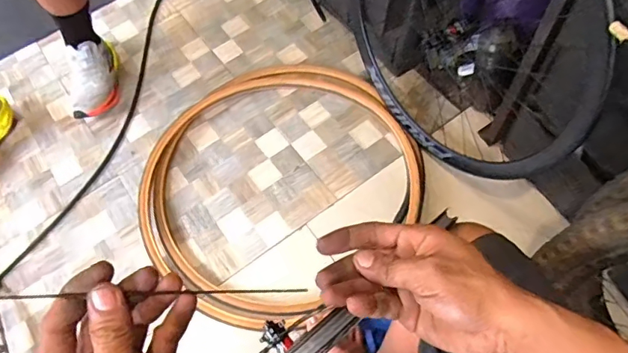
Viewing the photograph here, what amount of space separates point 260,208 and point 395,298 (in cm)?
80.8

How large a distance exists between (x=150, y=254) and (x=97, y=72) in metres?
0.518

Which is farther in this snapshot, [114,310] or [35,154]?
[35,154]

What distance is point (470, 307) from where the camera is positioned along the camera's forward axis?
1.112 feet

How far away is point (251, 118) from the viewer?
4.209 ft

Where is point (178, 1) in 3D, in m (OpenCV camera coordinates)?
(-0.415, -0.534, 1.488)

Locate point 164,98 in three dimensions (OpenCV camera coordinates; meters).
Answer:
(-0.409, -0.213, 1.326)

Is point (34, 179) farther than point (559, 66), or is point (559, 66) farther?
point (34, 179)

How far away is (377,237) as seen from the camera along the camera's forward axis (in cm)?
39.2

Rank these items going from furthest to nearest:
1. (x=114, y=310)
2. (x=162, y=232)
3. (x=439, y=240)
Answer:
(x=162, y=232), (x=439, y=240), (x=114, y=310)

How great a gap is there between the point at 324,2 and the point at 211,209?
2.301 ft

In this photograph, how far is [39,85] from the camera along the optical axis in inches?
54.04

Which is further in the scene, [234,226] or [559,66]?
[234,226]

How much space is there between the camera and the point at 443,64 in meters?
1.274

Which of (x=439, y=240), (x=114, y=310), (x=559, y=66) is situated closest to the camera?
(x=114, y=310)

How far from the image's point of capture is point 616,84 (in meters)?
0.772

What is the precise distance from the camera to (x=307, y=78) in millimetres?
1324

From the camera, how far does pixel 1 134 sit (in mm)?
1264

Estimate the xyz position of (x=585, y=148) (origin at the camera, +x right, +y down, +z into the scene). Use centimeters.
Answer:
(51.7, -5.3, 92.8)

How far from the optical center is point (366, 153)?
1.214 meters

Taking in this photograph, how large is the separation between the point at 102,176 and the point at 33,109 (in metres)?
0.308

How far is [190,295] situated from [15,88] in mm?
1345

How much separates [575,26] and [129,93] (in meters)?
1.077
